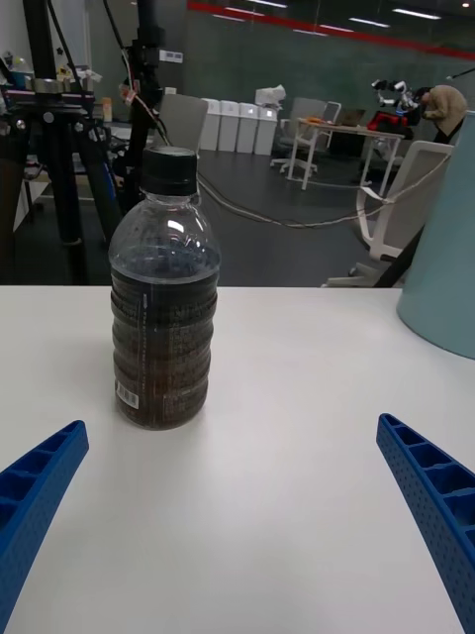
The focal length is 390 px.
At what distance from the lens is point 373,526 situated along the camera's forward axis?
22.6cm

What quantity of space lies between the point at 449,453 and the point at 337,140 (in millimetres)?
6995

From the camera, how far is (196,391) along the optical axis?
0.277m

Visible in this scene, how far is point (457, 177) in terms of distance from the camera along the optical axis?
1.212 feet

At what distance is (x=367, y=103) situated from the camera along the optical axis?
6.553 meters

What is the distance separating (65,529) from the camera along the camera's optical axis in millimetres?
207

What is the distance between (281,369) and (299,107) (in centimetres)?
563.6

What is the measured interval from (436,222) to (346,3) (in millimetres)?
7402

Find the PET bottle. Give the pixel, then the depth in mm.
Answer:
[163,308], 225 mm

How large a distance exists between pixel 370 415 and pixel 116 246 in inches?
9.14

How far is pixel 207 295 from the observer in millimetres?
238

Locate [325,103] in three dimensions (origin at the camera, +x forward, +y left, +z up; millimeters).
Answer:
(5107, -1194, 2859)

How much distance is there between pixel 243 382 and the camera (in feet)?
1.091

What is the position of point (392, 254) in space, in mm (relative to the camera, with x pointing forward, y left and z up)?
(1985, -808, 335)

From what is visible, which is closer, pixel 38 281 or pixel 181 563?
pixel 181 563

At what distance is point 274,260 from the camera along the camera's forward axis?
9.010 feet

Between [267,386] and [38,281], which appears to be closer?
[267,386]

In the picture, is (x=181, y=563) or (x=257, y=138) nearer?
(x=181, y=563)
